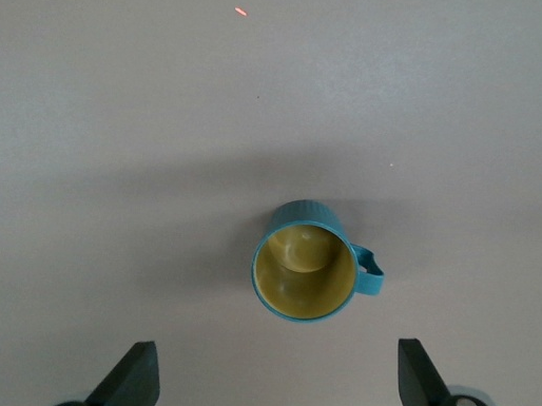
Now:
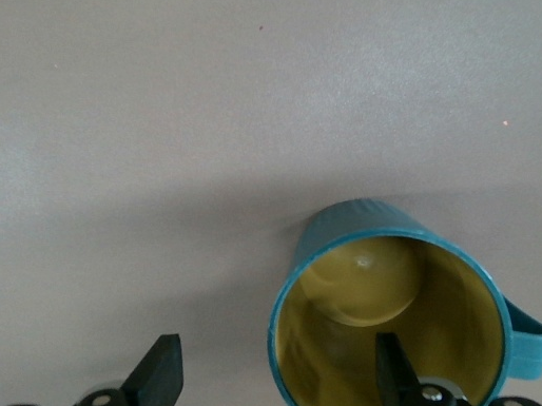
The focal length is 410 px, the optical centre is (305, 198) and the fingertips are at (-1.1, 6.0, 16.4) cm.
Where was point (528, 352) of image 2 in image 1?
[370, 282]
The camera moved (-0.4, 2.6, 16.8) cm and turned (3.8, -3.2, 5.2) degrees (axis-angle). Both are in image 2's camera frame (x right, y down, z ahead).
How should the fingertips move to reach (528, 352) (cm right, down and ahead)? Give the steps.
In image 1: (370, 282)
Lens distortion: small
Corrected for the turn = (370, 282) rotated by (-3.8, 3.2, -5.2) degrees = (404, 304)
Parallax in x = 404 - 528 = -124 px
Pixels from centre = 404 - 305 = 99 px
Depth = (focal length * move right - pixels from centre * move ahead) / parallax = (410 * (-0.4) - 99 * 16.8) / (-124) = (-164 - 1663.2) / (-124) = -1827.2 / (-124) = 14.7 cm
Right of the camera = (x - centre x) * depth / focal length = (528 - 305) * 14.7 / 410 = 8.0 cm
Down from the camera = (y - centre y) * depth / focal length = (352 - 198) * 14.7 / 410 = 5.5 cm
Offset = (right, down, depth) - fingertips = (8.0, 5.5, 14.7) - (-1.1, 6.0, 16.4) = (9.1, -0.5, -1.7) cm
Between the fingers? no
